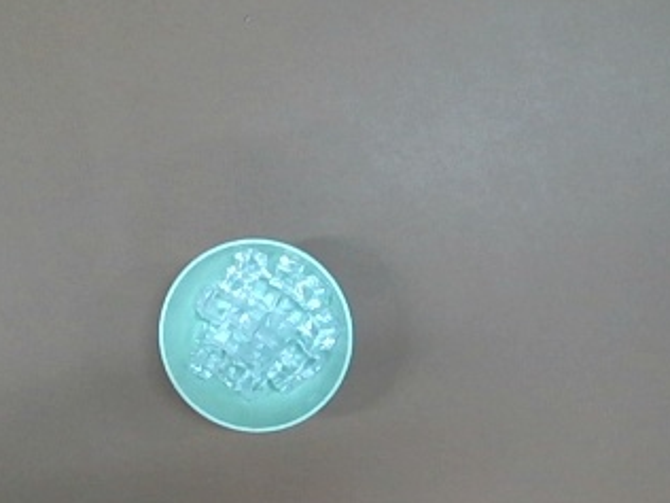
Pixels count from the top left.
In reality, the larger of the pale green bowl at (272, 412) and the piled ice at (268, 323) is the pale green bowl.
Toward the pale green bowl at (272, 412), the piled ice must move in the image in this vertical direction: down.
